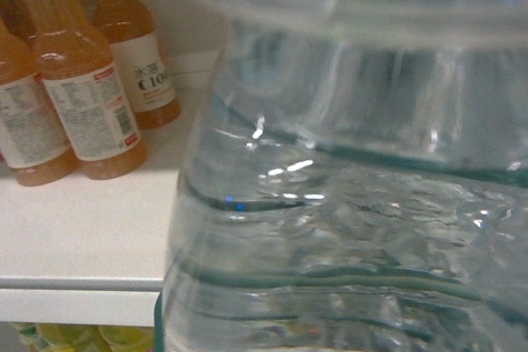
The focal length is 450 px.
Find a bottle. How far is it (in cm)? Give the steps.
Position in the image: (74, 60)
Edge pixels: (42, 77), (110, 53)
Apparent span = √((110 − 42)² + (77 − 53)²) = 72 px
Physical span ≈ 6.0 cm
Distance from the camera = focal length × physical span ÷ apparent span = 450 × 6.0 ÷ 72 = 37.5 cm
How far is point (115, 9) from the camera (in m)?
0.463
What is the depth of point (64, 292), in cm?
31.9
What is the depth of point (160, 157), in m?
0.453
